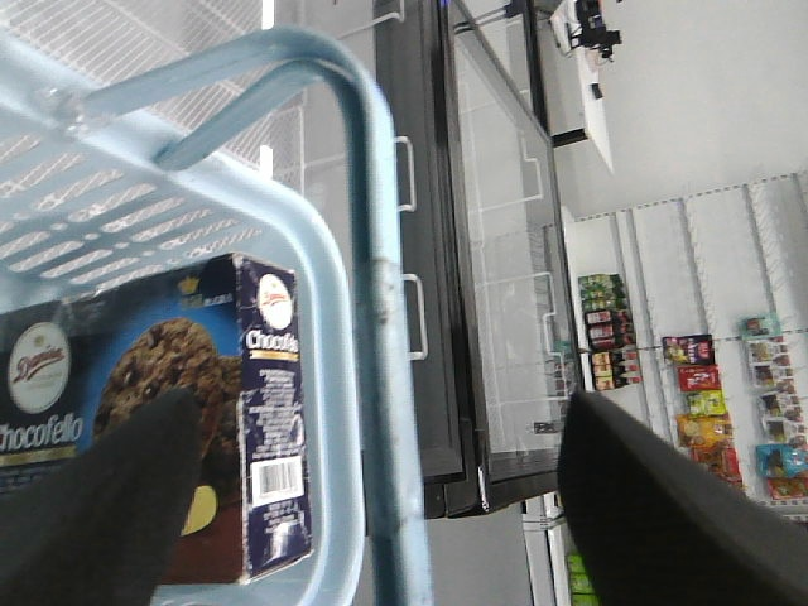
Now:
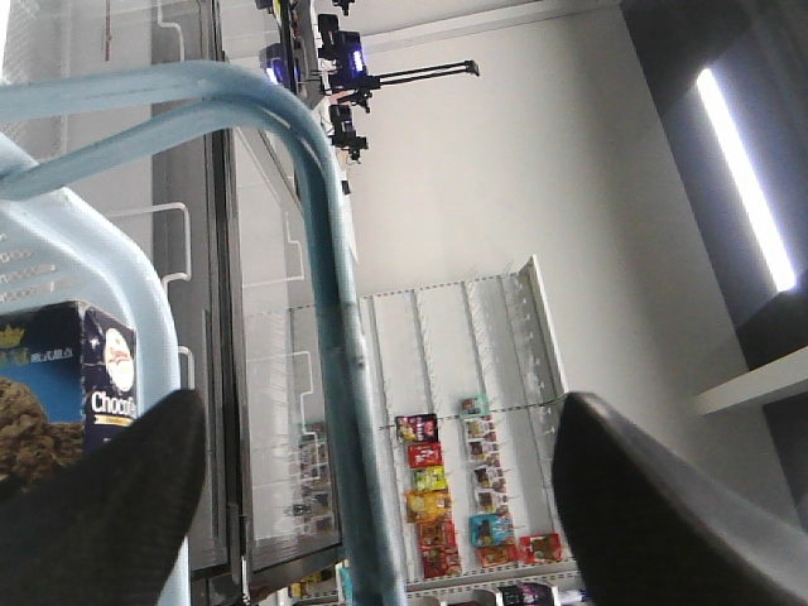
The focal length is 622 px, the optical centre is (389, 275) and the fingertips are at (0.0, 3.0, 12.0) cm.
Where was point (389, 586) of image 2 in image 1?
[395, 531]
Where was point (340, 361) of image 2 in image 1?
[366, 316]
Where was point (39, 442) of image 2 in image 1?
[212, 372]
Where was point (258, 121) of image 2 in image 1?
[323, 75]
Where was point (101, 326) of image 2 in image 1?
[256, 273]
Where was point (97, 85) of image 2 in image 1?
[196, 60]
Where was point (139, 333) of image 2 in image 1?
[312, 274]
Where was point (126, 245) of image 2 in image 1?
[288, 196]
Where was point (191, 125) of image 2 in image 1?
[281, 88]
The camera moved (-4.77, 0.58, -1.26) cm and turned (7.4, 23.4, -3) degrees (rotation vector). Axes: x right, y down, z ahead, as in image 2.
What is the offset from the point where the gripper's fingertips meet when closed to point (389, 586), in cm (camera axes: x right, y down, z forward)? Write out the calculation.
Same point in image 1: (395, 531)
Lens distortion: small
Corrected for the turn = (395, 531) rotated by (-7.4, -23.4, 3) degrees = (99, 654)
Disparity in x = 99 - 389 = -290 px
Pixels from centre = 99 - 389 = -290 px
Depth = (focal length × move right - pixels from centre × move ahead) / disparity = (622 × (-4.77) - (-290) × (-1.26)) / (-290) = (-2966.94 - 365.4) / (-290) = -3332.34 / (-290) = 11.5 cm
Right of the camera = (x - centre x) × depth / focal length = (389 - 389) × 11.5 / 622 = 0.0 cm
Down from the camera = (y - centre y) × depth / focal length = (586 - 275) × 11.5 / 622 = 5.8 cm
From the fingertips = (right, down, depth) - fingertips = (0.0, 5.8, 11.5) - (0.0, 3.0, 12.0) = (0.0, 2.8, -0.5) cm
Between the fingers? no
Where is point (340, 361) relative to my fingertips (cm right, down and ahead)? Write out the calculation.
Same point in image 1: (366, 316)
Lens distortion: small
Corrected for the turn = (366, 316) rotated by (-7.4, -23.4, 3) degrees = (84, 399)
Disparity in x = 84 - 340 = -256 px
Pixels from centre = 84 - 389 = -305 px
Depth = (focal length × move right - pixels from centre × move ahead) / disparity = (622 × (-4.77) - (-305) × (-1.26)) / (-256) = (-2966.94 - 384.3) / (-256) = -3351.24 / (-256) = 13.1 cm
Right of the camera = (x - centre x) × depth / focal length = (340 - 389) × 13.1 / 622 = -1.0 cm
Down from the camera = (y - centre y) × depth / focal length = (361 - 275) × 13.1 / 622 = 1.8 cm
From the fingertips = (right, down, depth) - fingertips = (-1.0, 1.8, 13.1) - (0.0, 3.0, 12.0) = (-1.0, -1.2, 1.1) cm
Between the fingers? maybe
